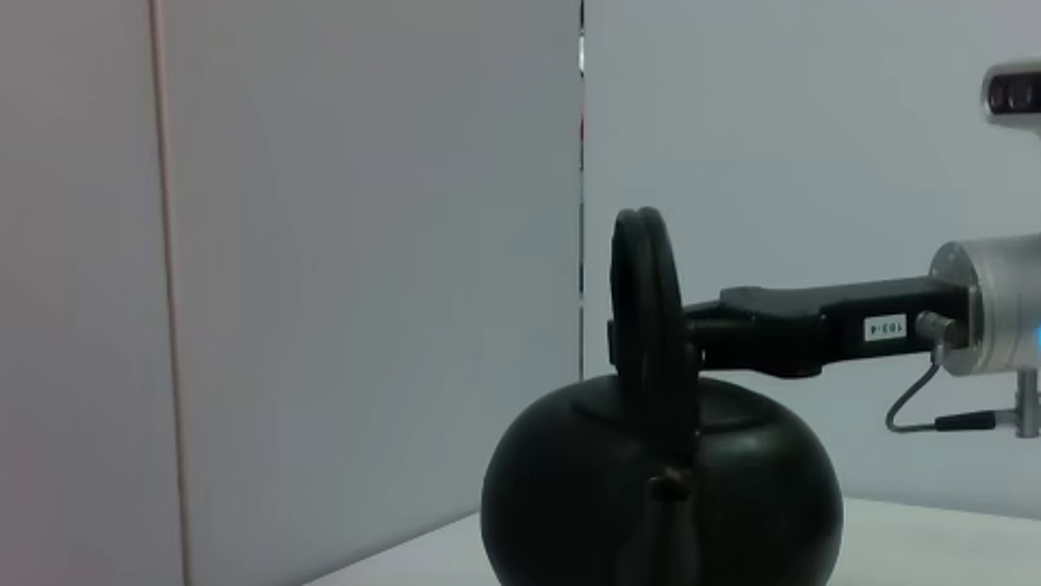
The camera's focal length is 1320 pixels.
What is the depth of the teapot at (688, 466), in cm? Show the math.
Actual size ≈ 11.4 cm
Edges: (551, 395), (838, 545)
Apparent size = sqrt((838 - 551)^2 + (545 - 395)^2) = 324 px
Distance from the camera = focal length * actual size / apparent size = 1320 * 11.4 / 324 = 46.4 cm
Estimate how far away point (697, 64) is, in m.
0.922
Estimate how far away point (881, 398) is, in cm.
90.3
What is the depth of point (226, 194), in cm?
65.9
